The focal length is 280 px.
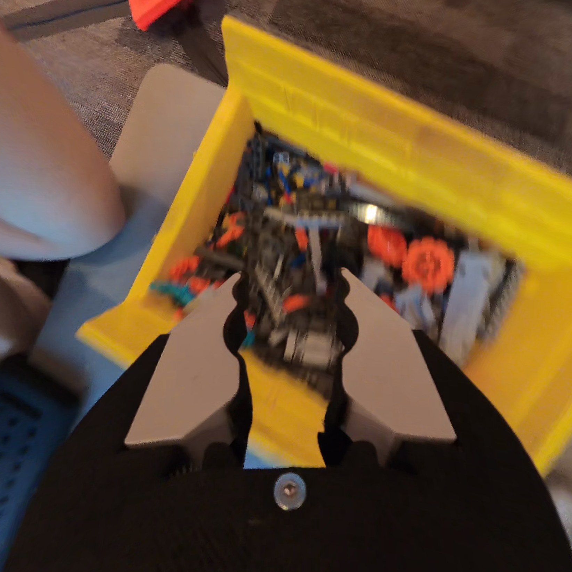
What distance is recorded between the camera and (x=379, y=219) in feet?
0.762

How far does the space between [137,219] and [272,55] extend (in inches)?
7.82

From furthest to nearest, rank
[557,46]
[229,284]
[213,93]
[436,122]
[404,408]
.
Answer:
[557,46]
[213,93]
[436,122]
[229,284]
[404,408]

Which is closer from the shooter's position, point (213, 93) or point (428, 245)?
point (428, 245)

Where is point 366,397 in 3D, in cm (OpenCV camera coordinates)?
(2.1, 2.9, 6.9)

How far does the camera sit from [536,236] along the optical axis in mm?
179

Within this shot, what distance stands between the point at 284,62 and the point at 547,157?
1080 mm

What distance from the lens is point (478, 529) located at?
0.140 feet

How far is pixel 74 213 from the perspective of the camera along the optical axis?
0.222 metres

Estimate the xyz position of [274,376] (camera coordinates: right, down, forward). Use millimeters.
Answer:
(-10, 82, 243)

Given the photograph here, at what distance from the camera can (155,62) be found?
1.036 metres

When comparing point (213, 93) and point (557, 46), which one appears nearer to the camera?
point (213, 93)

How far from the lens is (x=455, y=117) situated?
2.906 ft

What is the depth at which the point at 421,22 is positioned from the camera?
900 mm

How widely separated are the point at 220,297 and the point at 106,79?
1.361 m

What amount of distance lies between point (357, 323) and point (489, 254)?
18.3 cm

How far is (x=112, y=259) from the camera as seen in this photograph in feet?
0.975

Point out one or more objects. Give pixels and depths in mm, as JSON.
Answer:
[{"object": "dark blue perforated strap", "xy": [16, 450], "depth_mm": 292}, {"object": "yellow bin", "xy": [394, 144], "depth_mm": 181}]
